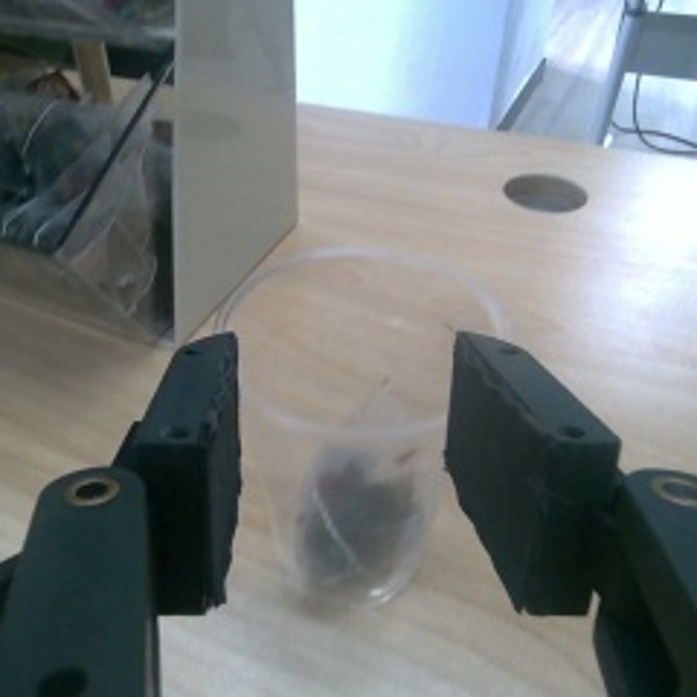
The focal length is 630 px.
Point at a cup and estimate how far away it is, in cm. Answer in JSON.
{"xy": [347, 318], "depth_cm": 18.5}
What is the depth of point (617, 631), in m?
0.068
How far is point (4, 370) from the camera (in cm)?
28.3
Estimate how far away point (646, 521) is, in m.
0.064
